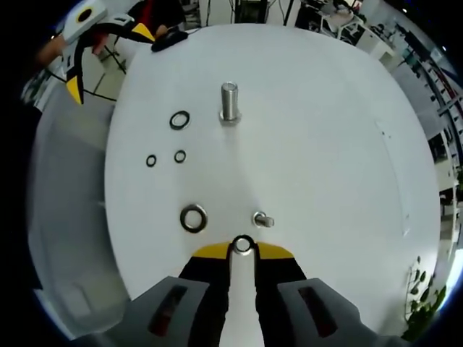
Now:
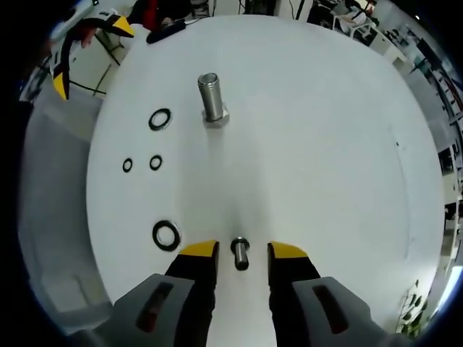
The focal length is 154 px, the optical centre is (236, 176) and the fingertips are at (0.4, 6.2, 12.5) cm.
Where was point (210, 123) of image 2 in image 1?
[226, 123]
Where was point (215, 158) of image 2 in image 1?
[233, 151]
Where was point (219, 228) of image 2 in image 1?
[239, 216]
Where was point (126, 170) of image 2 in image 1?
[150, 165]
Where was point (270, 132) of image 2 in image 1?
[275, 129]
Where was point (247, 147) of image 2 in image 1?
[257, 142]
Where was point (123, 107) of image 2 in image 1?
[140, 110]
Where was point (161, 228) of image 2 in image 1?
[189, 212]
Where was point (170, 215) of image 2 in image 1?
[196, 200]
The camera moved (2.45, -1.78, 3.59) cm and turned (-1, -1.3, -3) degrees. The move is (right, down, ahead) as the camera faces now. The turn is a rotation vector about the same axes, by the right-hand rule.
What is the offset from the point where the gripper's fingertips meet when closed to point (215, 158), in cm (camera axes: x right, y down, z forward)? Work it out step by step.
In image 1: (233, 151)
Lens distortion: small
With the camera's turn undone = (233, 151) rotated by (1, 1.3, 3) degrees = (238, 148)
Disparity in x = 238 − 215 = 23 px
Pixels from centre = 238 − 236 = 2 px
Depth = (focal length × move right − pixels from centre × move ahead) / disparity = (154 × 2.45 − 2 × 3.59) / 23 = (377.3 − 7.18) / 23 = 370.12 / 23 = 16.1 cm
Right of the camera = (x − centre x) × depth / focal length = (215 − 236) × 16.1 / 154 = -2.2 cm
Down from the camera = (y − centre y) × depth / focal length = (158 − 176) × 16.1 / 154 = -1.9 cm
Offset = (right, down, depth) − fingertips = (-2.2, -1.9, 16.1) − (0.4, 6.2, 12.5) = (-2.6, -8.1, 3.6) cm
Would closing now pinch that exact spot? no
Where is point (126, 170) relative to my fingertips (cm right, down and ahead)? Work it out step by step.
In image 1: (150, 165)
Lens distortion: too large to triangulate
Estimated depth ≈ 16.0 cm
Right of the camera ≈ -14.1 cm
Down from the camera ≈ -0.8 cm
Offset = (right, down, depth) − fingertips = (-14.1, -0.8, 16.0) − (0.4, 6.2, 12.5) = (-14.5, -7.0, 3.5) cm
Would closing now pinch that exact spot? no
